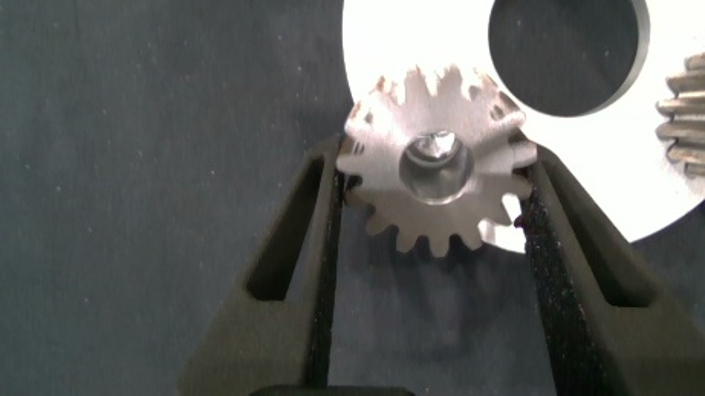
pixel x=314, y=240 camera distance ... 8.9 centimeters
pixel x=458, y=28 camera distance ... 14.4 centimeters
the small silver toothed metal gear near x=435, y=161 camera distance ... 11.3 centimeters
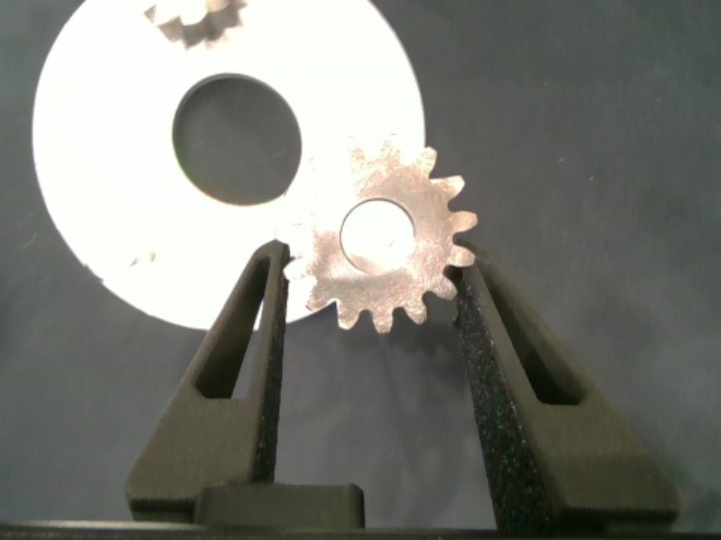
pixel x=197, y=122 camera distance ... 17.7 centimeters
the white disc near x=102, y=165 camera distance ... 16.8 centimeters
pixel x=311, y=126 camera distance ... 17.9 centimeters
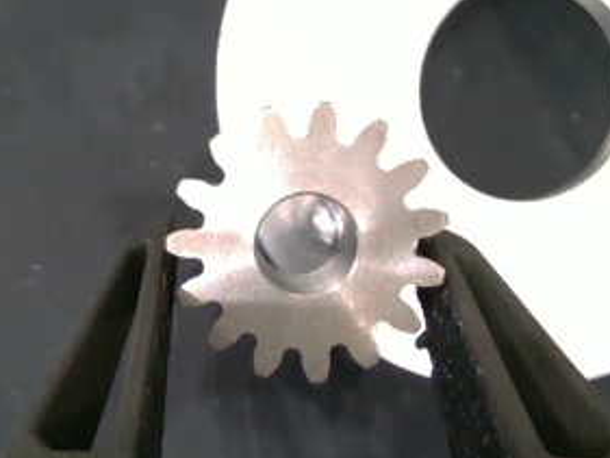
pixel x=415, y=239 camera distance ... 10.8 centimeters
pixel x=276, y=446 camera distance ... 16.8 centimeters
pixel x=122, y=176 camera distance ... 15.9 centimeters
